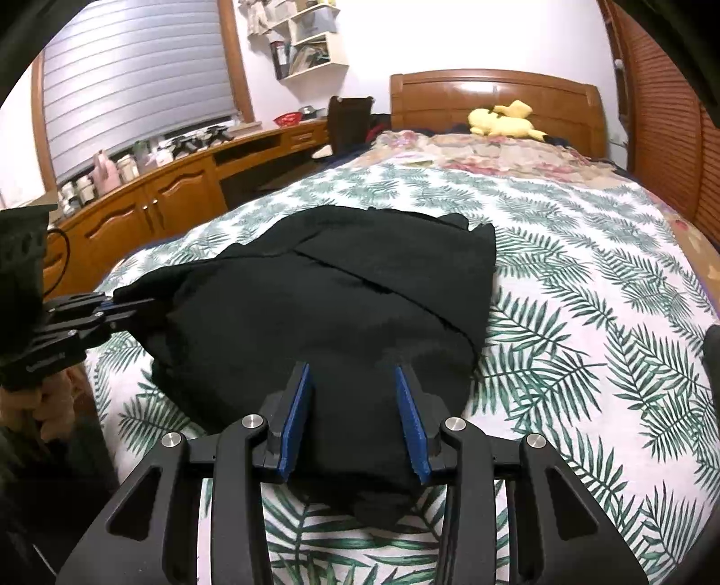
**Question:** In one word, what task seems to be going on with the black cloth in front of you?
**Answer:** Folding

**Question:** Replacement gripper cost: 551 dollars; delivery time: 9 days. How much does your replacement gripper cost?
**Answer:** 551 dollars

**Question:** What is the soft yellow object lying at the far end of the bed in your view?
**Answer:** It looks like a stuffed toy.

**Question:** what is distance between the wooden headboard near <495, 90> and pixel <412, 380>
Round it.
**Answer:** About 76 inches

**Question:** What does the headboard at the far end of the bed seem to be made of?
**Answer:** It seems to be made of wood.

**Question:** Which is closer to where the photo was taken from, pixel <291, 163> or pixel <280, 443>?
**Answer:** Pixel <280, 443>

